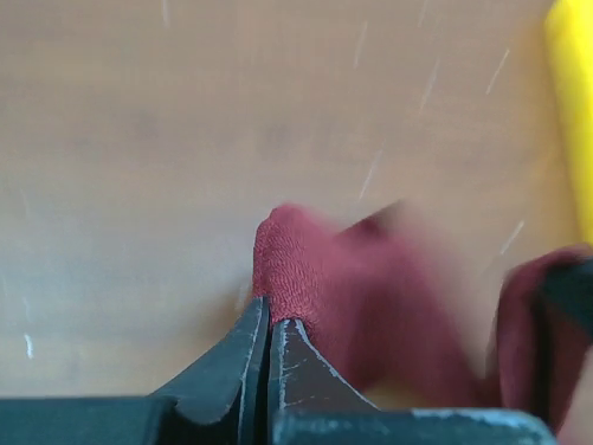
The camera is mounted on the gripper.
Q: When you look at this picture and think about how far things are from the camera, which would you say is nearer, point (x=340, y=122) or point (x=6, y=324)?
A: point (x=6, y=324)
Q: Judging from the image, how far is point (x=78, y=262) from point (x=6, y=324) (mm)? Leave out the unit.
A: 61
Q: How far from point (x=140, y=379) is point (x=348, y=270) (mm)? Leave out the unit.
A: 211
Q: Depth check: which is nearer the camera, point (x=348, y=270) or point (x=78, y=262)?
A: point (x=348, y=270)
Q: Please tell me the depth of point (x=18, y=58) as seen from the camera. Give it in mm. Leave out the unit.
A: 368
